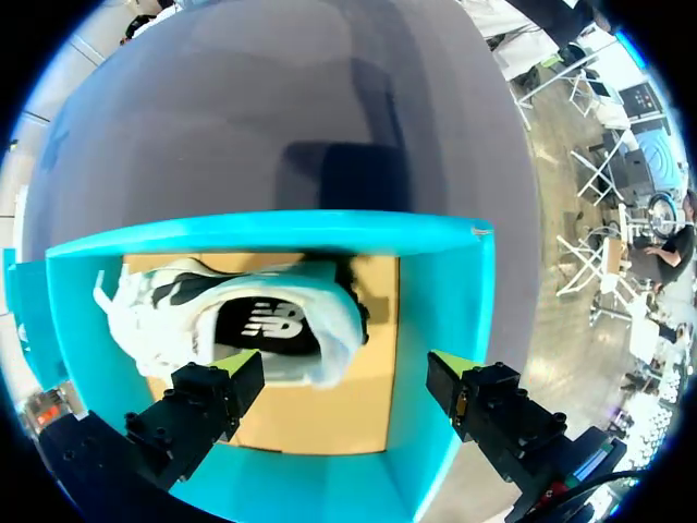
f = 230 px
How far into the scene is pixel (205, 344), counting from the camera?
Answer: 11.5 centimetres
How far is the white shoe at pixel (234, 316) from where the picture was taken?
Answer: 17.8 centimetres
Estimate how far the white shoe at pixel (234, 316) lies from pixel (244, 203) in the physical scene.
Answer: 11.6 centimetres
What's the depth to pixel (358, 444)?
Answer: 24.3 centimetres
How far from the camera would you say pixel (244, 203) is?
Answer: 21.8 centimetres
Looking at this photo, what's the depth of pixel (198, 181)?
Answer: 21.0 centimetres
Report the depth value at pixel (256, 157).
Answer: 21.5 centimetres
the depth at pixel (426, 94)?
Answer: 22.5 centimetres
